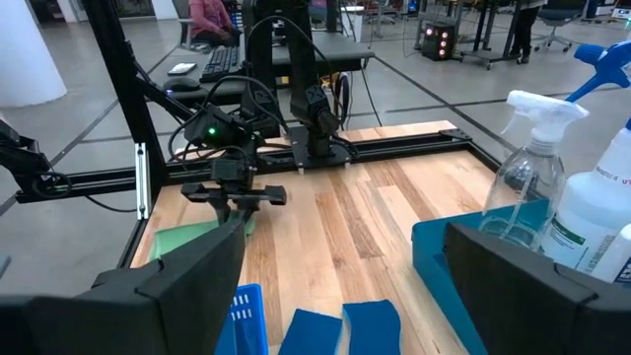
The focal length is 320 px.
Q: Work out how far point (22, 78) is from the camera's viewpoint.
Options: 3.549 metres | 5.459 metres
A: 3.549 metres
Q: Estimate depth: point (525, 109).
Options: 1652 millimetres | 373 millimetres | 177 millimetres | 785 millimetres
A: 373 millimetres
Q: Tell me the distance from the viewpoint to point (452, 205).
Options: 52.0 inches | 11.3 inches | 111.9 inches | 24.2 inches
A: 24.2 inches
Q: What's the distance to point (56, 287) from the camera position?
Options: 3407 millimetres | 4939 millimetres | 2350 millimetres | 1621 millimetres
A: 1621 millimetres
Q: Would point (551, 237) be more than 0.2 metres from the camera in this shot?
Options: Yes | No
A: Yes
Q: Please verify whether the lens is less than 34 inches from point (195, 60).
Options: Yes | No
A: No
